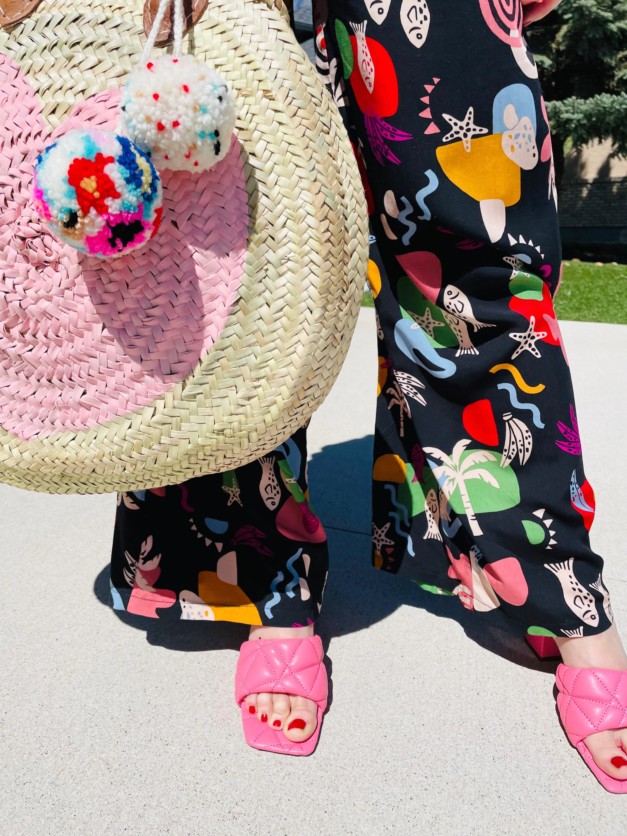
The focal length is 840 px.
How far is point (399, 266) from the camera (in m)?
0.84
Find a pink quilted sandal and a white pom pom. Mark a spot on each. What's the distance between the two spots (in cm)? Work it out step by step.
Pink quilted sandal: pixel (280, 680), depth ≈ 83.9 cm
White pom pom: pixel (178, 113), depth ≈ 58.8 cm
Offset across the image ≈ 48.1 cm
Depth offset = 83.9 - 58.8 = 25.1 cm
Total distance = √(offset across the image² + depth offset²) = √(48.1² + 25.1²) = 54.3 cm
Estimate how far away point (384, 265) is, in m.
0.85
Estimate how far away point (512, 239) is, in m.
0.77
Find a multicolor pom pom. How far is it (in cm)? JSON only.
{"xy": [98, 192], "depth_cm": 58.8}
